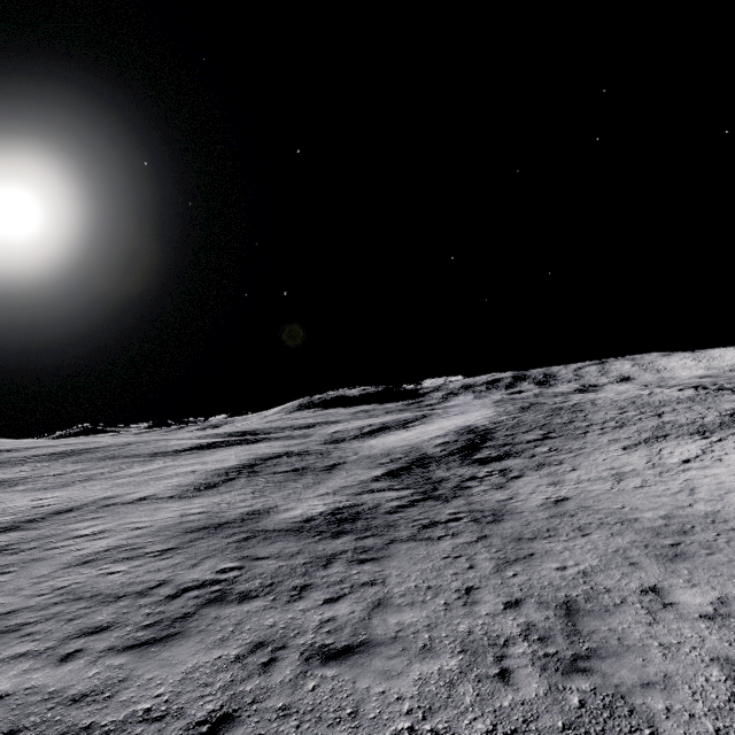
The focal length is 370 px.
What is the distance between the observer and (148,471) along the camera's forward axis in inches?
1244

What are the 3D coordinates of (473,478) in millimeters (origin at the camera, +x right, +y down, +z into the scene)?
(6021, 6281, 20828)

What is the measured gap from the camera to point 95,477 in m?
31.5

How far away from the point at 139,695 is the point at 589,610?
8701mm

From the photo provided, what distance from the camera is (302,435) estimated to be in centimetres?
5391

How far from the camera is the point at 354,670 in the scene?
6434mm

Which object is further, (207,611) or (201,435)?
(201,435)

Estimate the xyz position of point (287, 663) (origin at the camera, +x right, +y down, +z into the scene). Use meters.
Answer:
(-1.45, 5.39, 6.70)

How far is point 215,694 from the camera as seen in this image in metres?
6.05

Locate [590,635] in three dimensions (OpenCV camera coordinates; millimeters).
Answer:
(4264, 5119, 7016)

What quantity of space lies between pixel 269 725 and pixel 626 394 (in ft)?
180

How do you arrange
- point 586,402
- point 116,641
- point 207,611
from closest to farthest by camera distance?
point 116,641 < point 207,611 < point 586,402

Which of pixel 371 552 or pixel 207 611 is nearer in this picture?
pixel 207 611

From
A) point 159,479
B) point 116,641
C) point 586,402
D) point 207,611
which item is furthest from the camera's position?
point 586,402

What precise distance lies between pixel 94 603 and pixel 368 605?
6944 mm

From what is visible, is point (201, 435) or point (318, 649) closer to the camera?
point (318, 649)

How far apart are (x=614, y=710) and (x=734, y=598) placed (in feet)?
15.8

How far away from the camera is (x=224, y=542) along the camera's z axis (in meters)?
13.1

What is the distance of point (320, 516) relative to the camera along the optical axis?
15.8 m

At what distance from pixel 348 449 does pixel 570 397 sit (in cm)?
3641

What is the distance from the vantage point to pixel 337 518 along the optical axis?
15352mm

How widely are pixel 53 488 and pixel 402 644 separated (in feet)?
106

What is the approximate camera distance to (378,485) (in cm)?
2119
